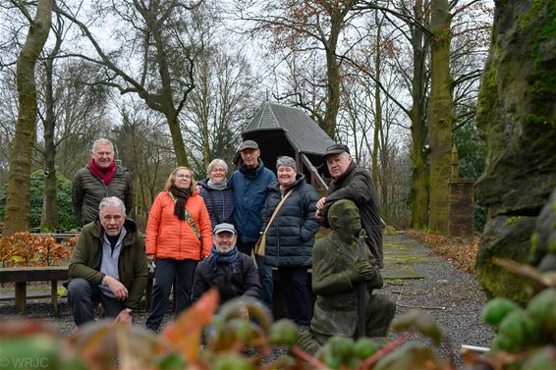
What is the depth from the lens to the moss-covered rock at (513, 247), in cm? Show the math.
Edge pixels: (518, 216), (518, 303)
Real span across the line of sight: about 37.2 cm
Apparent span = 303 - 216 = 87 px
Focal length: about 530 px
Depth = focal length * real span / apparent span = 530 * 37.2 / 87 = 226.6 cm
